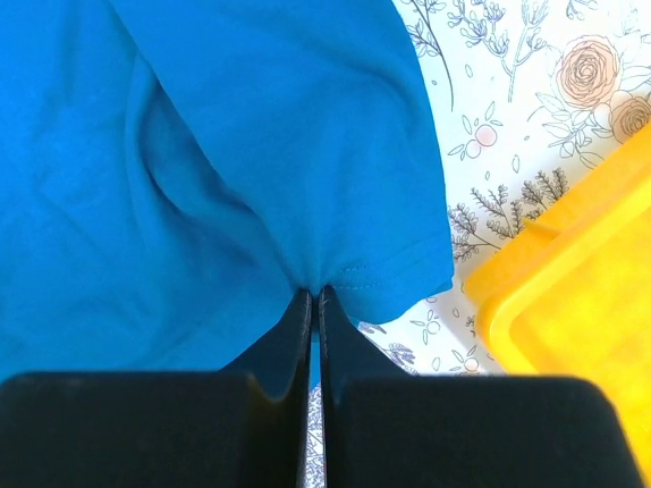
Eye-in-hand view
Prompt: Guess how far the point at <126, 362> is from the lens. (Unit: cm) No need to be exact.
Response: Approximately 24 centimetres

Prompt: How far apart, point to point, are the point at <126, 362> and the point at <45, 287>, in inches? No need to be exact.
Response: Approximately 2 inches

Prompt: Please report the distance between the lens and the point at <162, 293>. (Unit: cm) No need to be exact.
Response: Approximately 23 centimetres

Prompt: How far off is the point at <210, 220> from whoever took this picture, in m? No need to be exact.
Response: Approximately 0.22 metres

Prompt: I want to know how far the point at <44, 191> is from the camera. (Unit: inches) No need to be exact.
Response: Approximately 8 inches

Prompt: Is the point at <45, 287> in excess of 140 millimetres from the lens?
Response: Yes

